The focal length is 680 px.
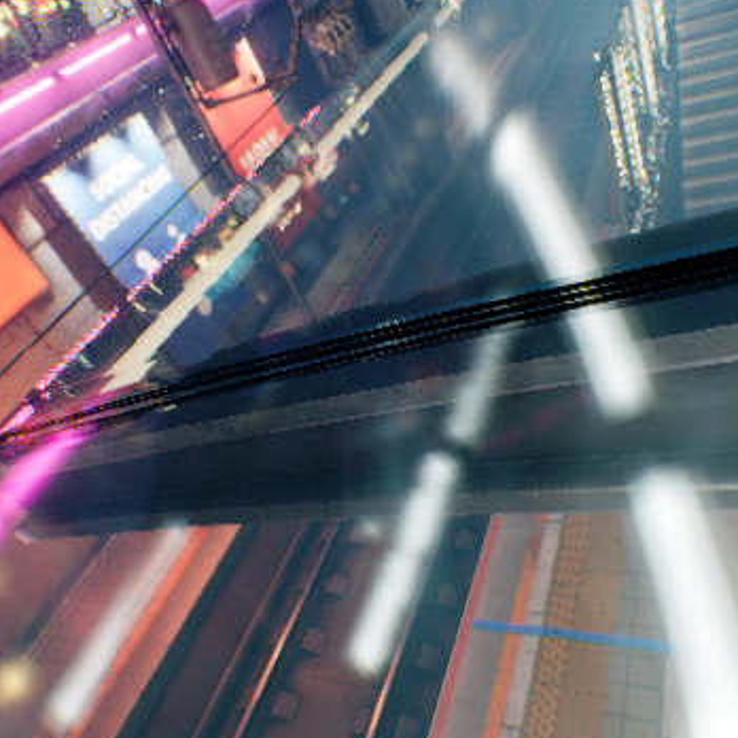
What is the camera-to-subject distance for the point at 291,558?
12.4m

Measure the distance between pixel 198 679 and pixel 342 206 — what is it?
1375 cm

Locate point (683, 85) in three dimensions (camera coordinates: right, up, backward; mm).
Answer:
(6164, 5526, -12858)

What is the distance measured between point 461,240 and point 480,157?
422cm

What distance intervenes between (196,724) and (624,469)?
11.0 m

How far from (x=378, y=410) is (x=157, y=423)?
0.61 meters

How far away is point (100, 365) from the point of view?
2.65 m

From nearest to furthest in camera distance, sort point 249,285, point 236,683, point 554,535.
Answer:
point 554,535 < point 236,683 < point 249,285

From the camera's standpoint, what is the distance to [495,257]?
17.8m

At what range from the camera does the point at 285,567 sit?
1205 cm

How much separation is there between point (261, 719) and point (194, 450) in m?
9.97

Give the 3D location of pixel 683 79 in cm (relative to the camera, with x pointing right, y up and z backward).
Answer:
(626, 574, -1306)

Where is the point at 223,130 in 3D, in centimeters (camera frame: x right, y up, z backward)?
(-317, 528, -1513)

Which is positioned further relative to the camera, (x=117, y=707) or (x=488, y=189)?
(x=488, y=189)

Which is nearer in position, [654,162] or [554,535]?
[554,535]

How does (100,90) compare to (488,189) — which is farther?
(488,189)

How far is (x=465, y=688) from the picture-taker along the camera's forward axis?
314 inches

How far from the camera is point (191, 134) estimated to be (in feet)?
50.1

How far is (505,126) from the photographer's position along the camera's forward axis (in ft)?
79.5

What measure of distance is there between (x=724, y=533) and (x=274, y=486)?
8.06 m

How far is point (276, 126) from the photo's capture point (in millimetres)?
16732

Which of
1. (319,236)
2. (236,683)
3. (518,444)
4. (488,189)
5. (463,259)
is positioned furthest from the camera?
(488,189)

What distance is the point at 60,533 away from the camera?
214 cm
